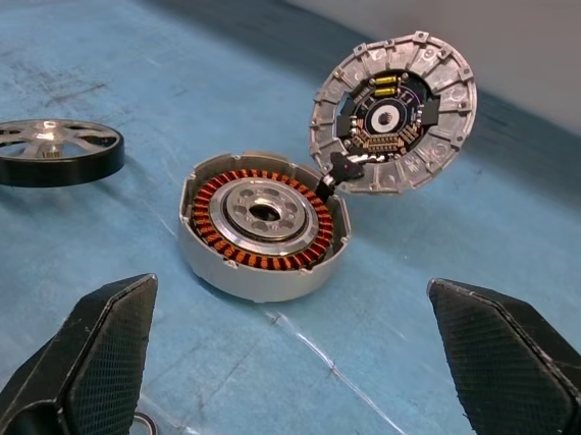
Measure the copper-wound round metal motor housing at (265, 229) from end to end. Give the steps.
Real span ≈ 8.7 cm
Edges: (182, 192), (338, 261)
Span in the image = √((338 − 182)² + (261 − 192)²) = 171 px
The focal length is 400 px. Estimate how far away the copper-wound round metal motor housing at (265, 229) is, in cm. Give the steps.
Depth = focal length × real span / span in the image = 400 × 8.7 / 171 = 20.4 cm
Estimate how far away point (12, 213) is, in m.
0.22
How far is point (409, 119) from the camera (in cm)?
21.4
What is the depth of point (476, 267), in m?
0.25
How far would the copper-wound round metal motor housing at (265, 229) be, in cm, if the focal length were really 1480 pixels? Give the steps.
Depth = focal length × real span / span in the image = 1480 × 8.7 / 171 = 75.3 cm
